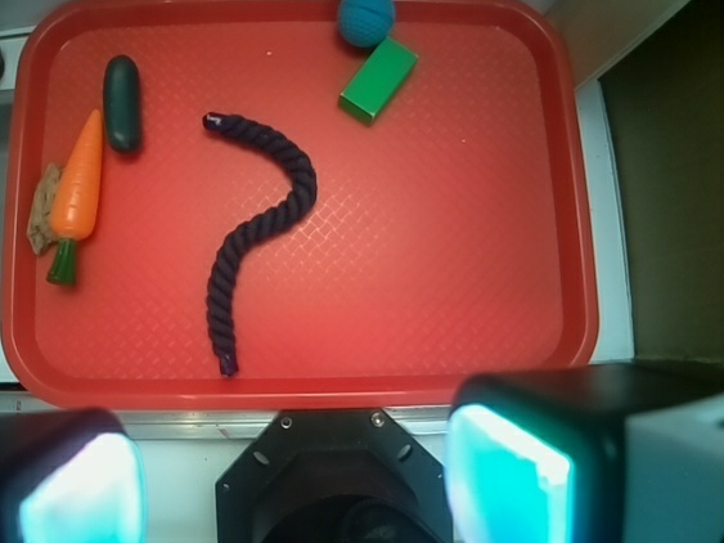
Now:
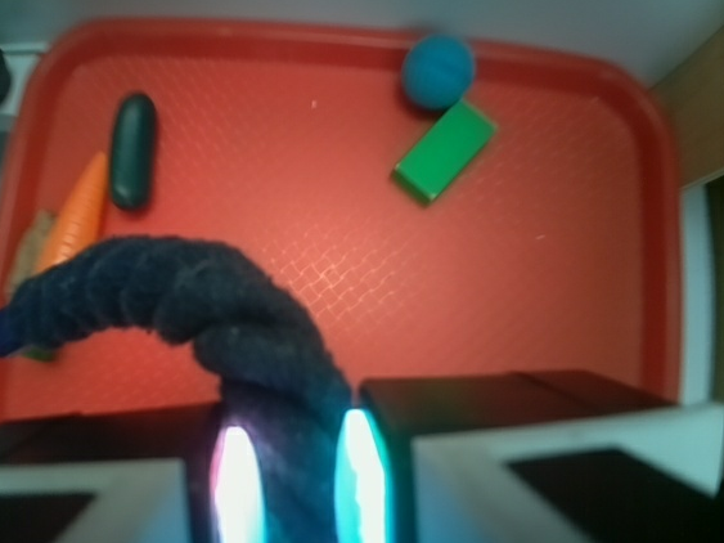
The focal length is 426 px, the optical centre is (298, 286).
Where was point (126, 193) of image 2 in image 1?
[123, 138]
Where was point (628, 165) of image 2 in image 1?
[529, 77]
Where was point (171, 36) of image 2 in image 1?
[143, 9]
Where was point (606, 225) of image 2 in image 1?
[515, 126]
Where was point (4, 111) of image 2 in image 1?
[1, 87]
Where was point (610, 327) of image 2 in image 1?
[527, 205]
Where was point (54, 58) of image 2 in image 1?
[43, 35]
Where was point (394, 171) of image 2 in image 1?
[340, 99]
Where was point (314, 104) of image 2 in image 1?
[269, 53]
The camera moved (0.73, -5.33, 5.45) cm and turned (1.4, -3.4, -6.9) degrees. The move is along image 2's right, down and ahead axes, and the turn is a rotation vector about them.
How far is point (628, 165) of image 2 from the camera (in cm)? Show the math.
Same point in image 1: (529, 77)
Lens distortion: too large to triangulate
Depth by eye: about 24.7 cm
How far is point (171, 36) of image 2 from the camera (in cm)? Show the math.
Same point in image 1: (143, 9)
Lens distortion: too large to triangulate
Depth by eye: about 25.8 cm
